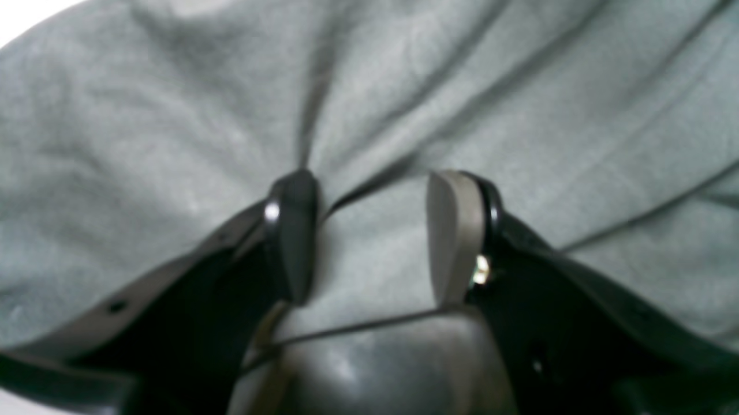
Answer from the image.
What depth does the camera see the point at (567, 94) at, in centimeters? 11.0 centimeters
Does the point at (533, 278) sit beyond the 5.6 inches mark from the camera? nope
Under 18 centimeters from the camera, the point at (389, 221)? yep
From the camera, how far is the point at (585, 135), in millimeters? 109 millimeters
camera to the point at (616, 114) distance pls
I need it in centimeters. 10.9 centimeters
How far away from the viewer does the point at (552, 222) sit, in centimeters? 10.7 centimeters
